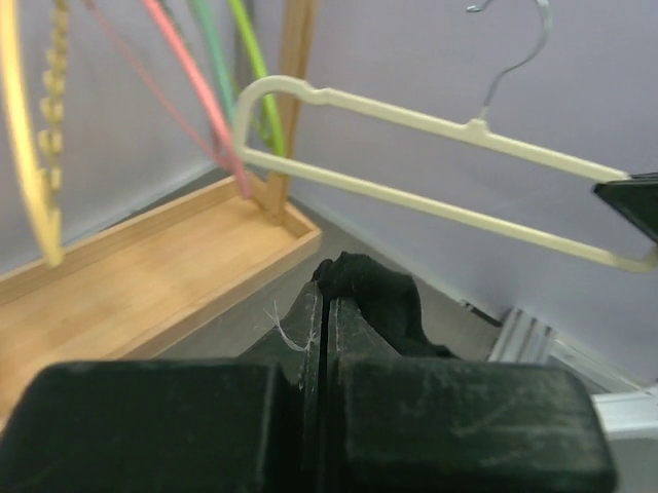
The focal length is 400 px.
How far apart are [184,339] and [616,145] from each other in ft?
2.29

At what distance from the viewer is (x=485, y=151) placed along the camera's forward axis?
66.6cm

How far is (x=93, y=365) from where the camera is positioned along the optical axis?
1.35 inches

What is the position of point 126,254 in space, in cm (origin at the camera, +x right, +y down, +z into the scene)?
(-36.7, 1.0, 72.8)

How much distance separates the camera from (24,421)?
31mm

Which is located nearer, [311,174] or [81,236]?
[311,174]

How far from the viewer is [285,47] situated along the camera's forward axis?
58.0cm

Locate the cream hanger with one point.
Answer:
(411, 116)

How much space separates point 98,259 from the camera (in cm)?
70.4

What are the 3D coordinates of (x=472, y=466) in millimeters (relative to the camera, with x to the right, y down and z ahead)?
(11, 16, 30)

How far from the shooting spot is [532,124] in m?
0.60

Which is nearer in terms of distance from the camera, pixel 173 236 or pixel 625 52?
pixel 625 52

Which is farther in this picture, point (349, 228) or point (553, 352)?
point (349, 228)

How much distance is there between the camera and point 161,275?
708 millimetres

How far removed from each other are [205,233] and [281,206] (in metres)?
0.16

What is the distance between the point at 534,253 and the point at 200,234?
2.042ft

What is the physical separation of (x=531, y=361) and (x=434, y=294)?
208 mm

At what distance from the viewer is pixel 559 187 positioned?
62.6 cm
